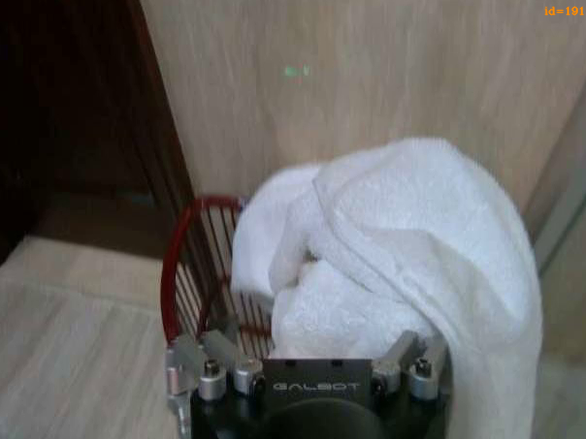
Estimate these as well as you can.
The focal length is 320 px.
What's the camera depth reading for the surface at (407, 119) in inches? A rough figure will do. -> 14 inches
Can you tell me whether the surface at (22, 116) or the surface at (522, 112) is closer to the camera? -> the surface at (522, 112)
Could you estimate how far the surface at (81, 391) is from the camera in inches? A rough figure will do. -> 29 inches
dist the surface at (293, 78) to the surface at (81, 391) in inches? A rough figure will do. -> 30 inches
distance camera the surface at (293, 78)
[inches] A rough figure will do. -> 14 inches
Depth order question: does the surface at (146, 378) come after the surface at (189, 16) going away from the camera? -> yes
